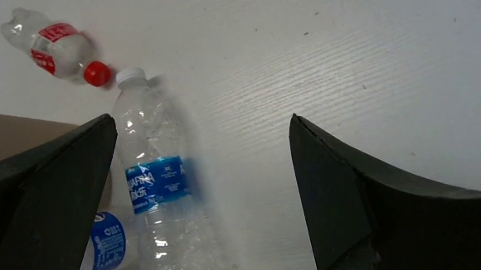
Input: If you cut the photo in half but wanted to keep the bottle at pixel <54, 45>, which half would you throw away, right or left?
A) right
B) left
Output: A
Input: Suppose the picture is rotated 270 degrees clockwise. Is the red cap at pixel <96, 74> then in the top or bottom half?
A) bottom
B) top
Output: A
